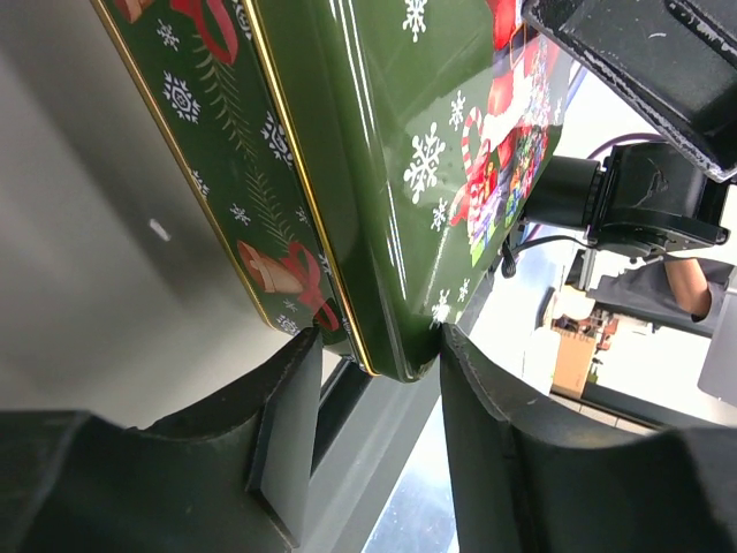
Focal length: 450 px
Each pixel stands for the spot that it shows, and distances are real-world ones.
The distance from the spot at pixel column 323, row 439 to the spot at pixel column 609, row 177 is 0.305 m.
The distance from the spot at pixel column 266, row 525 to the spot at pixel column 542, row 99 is 0.180 m.
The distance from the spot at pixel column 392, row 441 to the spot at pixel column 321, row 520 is 0.077 m.
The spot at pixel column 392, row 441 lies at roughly 0.312 m from the camera.
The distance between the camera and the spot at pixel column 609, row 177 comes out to 0.366 m.
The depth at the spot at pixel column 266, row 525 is 0.075 m.
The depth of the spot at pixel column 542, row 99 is 0.183 m.
